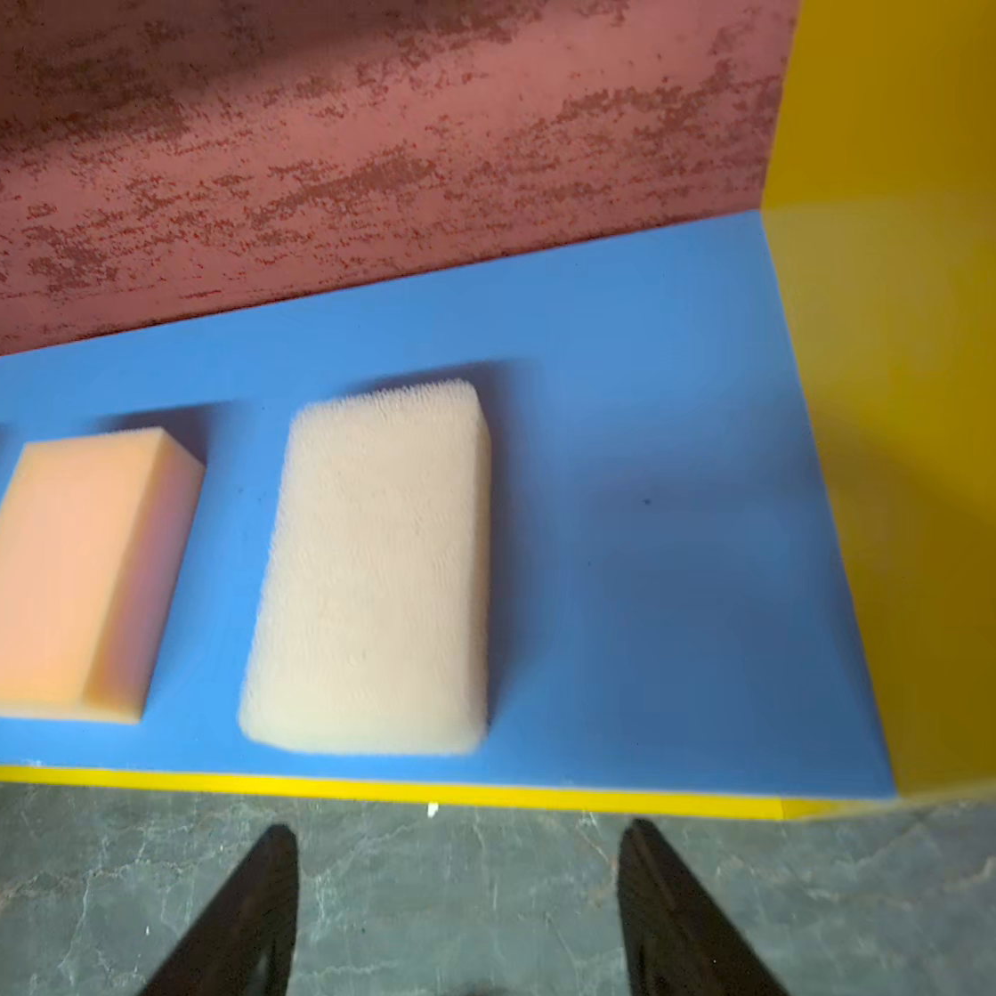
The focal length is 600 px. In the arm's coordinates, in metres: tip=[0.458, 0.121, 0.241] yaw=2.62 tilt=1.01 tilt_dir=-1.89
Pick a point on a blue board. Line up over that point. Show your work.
Blue board: pixel (676, 654)
Going straight down, the gripper lands at: (584, 873)
Gap right in the image ≈ 0.046 m
Gap up in the image ≈ 0.052 m
Image right, in the arm's axes = (cos(yaw), sin(yaw)) = (cos(2.62), sin(2.62)) = (-0.867, 0.498)
Image up, in the arm's axes = (-sin(yaw), cos(yaw)) = (-0.498, -0.867)
Move = gap right × image right + gap up × image up = 0.046 × (-0.867, 0.498) + 0.052 × (-0.498, -0.867) = (-0.066, -0.022) m
Target = tip + move = (0.458, 0.121) + (-0.066, -0.022) = (0.392, 0.099) m
Distance to move = √((-0.066)² + (-0.022)²) = 0.070 m
Lined up before moving (within 0.02 m)? 0.070 ≥ 0.02, so no
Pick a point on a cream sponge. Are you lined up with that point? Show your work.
Cream sponge: pixel (368, 673)
Going straight down, the gripper lands at: (584, 873)
Gap right in the image ≈ -0.039 m
Gap up in the image ≈ 0.047 m
Image right, in the arm's axes = (cos(yaw), sin(yaw)) = (cos(2.62), sin(2.62)) = (-0.867, 0.498)
Image up, in the arm's axes = (-sin(yaw), cos(yaw)) = (-0.498, -0.867)
Move = gap right × image right + gap up × image up = -0.039 × (-0.867, 0.498) + 0.047 × (-0.498, -0.867) = (0.010, -0.060) m
Target = tip + move = (0.458, 0.121) + (0.010, -0.060) = (0.468, 0.061) m
Distance to move = √(0.010² + (-0.060)²) = 0.061 m
Lined up (within 0.02 m)? 0.061 ≥ 0.02, so no
